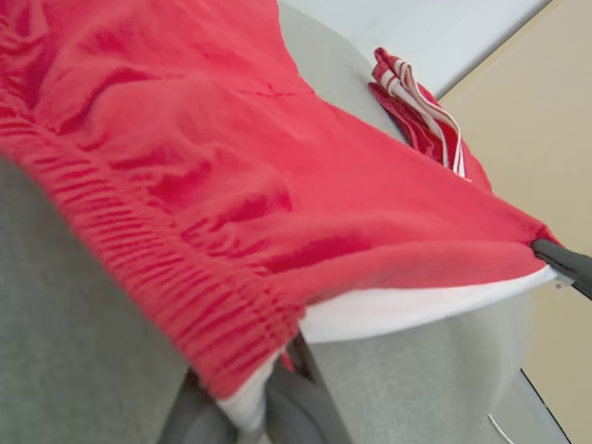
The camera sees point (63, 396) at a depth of 10.9 cm.
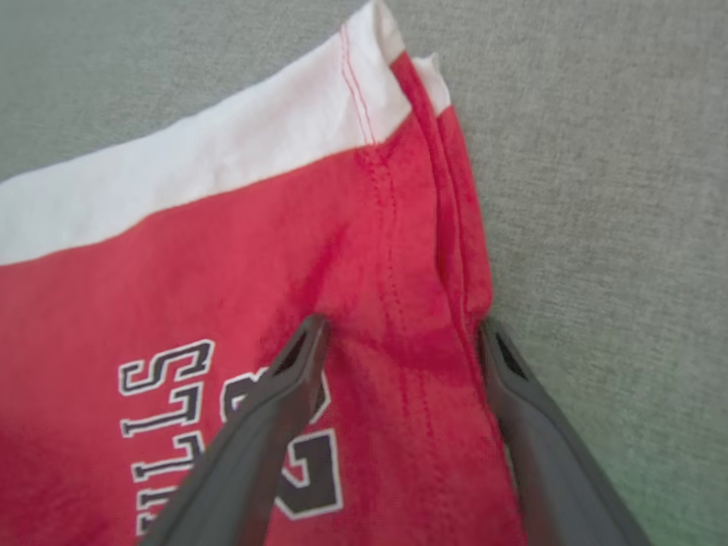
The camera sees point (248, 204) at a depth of 12.1 cm.
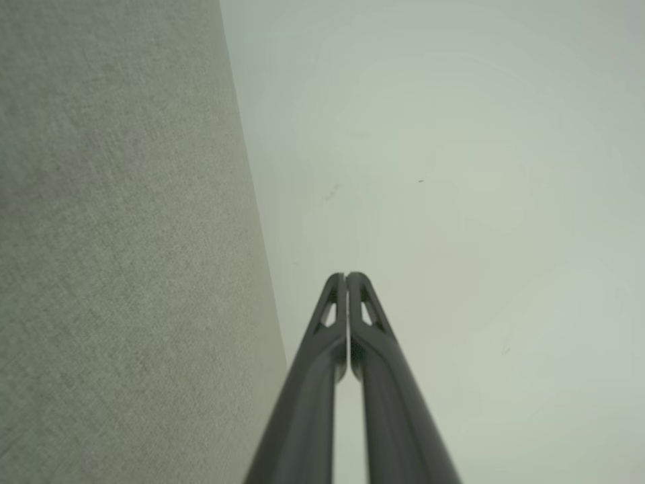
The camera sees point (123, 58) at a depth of 14.4 cm.
